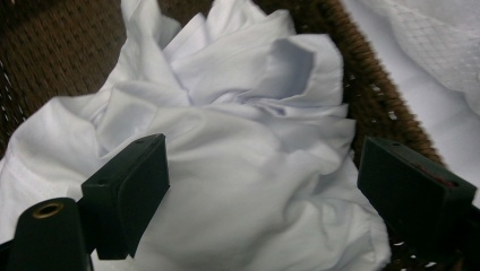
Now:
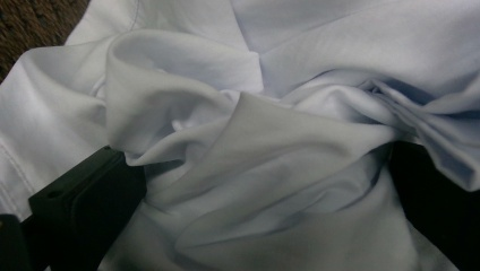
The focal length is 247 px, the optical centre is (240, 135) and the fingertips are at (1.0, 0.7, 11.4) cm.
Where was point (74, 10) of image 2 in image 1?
[97, 82]
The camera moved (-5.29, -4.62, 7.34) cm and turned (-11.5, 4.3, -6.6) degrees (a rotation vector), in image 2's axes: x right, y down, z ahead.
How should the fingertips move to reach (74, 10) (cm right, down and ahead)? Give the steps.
Same point in image 1: (97, 82)
Lens distortion: small
With the camera's turn undone = (97, 82) rotated by (11.5, -4.3, 6.6) degrees = (70, 3)
Parallax in y = 3 - 10 = -7 px, too small to triangulate
Estimated depth ~ 13.7 cm
Right of the camera ~ -9.3 cm
Down from the camera ~ -7.1 cm
Offset = (right, down, depth) - fingertips = (-9.3, -7.1, 13.7) - (1.0, 0.7, 11.4) = (-10.3, -7.8, 2.3) cm
Between the fingers? no
